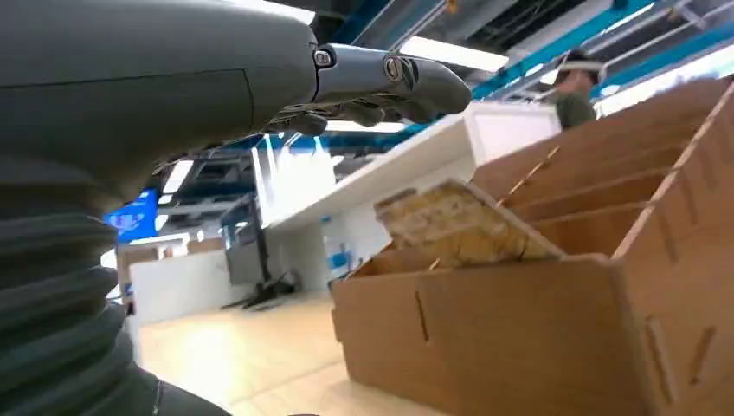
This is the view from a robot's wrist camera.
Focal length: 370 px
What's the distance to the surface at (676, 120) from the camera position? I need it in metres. 0.20 m.
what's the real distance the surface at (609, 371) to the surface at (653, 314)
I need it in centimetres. It comes to 2 cm.
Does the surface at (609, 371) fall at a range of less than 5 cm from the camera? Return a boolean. False
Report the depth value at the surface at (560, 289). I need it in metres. Maybe 0.13 m.
